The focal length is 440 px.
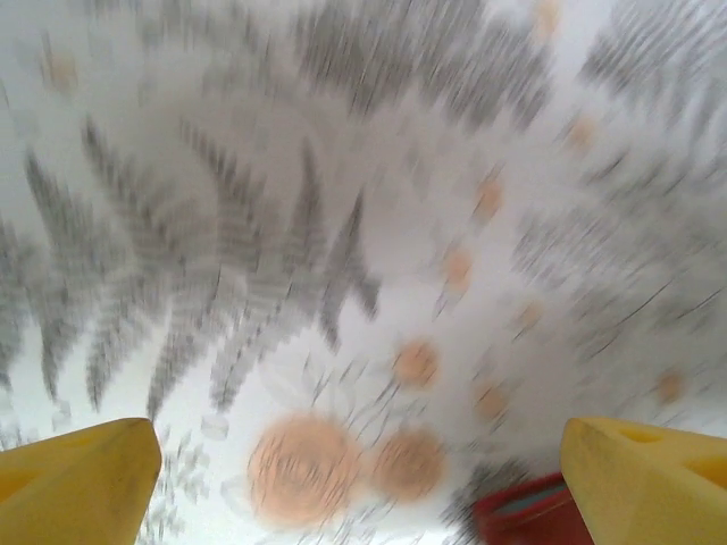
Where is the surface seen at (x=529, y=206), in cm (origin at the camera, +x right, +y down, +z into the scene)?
(7.3, -3.0, 19.9)

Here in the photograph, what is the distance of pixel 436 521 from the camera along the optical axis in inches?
6.92

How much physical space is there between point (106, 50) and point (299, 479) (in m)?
0.17

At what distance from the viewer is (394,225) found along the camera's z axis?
0.584 ft

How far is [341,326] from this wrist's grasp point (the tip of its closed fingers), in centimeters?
7.7

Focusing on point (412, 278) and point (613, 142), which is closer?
point (412, 278)

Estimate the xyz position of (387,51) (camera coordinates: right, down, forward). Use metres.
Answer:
(0.008, -0.092, 0.182)

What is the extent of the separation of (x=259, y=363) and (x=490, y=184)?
0.12 meters

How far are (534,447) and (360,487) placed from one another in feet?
0.26

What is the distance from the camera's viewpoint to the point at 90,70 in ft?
0.48

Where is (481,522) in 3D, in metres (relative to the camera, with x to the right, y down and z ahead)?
(0.047, 0.103, 0.181)

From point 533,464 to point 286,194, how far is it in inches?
6.08

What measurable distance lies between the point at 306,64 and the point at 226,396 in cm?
12.8

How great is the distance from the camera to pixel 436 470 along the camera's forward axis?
6.97 inches

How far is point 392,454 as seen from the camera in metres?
0.17

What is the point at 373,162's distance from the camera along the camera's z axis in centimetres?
17.7

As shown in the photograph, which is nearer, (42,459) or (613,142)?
(42,459)

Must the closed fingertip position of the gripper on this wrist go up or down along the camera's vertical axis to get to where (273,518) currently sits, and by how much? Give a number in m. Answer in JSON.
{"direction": "down", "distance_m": 0.053}

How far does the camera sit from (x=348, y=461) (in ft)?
0.55

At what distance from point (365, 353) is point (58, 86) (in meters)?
0.14

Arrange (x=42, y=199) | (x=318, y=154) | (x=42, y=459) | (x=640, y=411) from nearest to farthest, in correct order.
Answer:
(x=42, y=459)
(x=42, y=199)
(x=318, y=154)
(x=640, y=411)

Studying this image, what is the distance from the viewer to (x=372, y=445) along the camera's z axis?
0.17 meters

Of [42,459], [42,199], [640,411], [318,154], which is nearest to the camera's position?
[42,459]

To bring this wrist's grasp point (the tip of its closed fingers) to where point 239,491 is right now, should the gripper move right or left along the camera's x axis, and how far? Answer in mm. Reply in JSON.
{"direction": "left", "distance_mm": 47}

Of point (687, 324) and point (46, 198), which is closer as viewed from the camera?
point (46, 198)

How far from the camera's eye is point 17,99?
0.14 m

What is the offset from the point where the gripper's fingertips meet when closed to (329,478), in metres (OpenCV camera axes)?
(-0.016, 0.042, 0.070)
